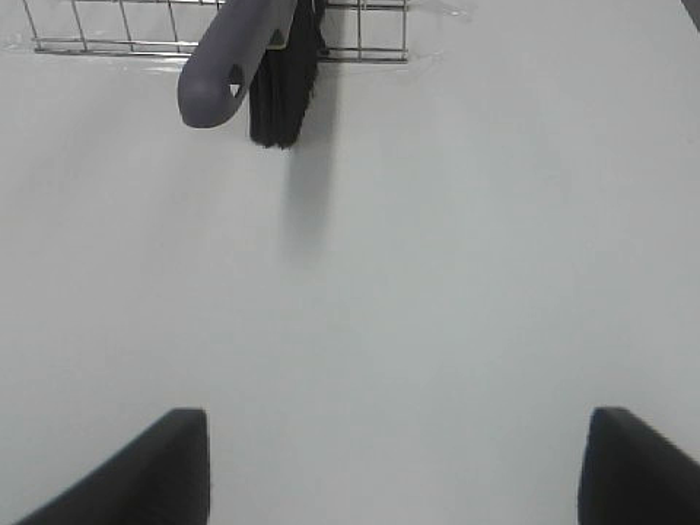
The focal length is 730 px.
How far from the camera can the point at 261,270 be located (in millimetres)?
454

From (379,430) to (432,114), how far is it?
272mm

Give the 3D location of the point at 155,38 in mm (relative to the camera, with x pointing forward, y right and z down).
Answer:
(625, -161, -186)

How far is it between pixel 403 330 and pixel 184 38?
348 millimetres

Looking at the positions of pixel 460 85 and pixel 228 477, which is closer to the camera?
pixel 228 477

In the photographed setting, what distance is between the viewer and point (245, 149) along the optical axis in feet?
1.743

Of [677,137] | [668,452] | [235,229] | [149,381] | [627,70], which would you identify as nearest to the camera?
[668,452]

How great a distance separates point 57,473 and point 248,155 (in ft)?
0.817

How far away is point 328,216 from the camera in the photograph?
485 mm

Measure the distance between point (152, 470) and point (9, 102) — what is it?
54.2 cm

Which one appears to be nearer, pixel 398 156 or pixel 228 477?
pixel 228 477

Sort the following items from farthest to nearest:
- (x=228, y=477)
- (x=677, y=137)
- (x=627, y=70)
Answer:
(x=627, y=70) > (x=677, y=137) > (x=228, y=477)

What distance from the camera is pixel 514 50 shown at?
614 millimetres

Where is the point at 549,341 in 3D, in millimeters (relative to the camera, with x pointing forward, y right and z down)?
(415, 115, 46)

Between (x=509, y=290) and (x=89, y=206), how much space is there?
278 mm

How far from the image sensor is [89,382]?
0.403m

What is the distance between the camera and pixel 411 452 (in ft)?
1.219

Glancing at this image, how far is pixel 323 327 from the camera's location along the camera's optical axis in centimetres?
42.5

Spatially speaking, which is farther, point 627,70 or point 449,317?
point 627,70

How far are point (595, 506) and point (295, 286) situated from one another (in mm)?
343

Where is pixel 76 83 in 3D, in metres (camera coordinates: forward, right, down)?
(0.583, -0.209, -0.137)

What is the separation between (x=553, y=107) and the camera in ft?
1.843

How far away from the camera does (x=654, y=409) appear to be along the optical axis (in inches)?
15.18
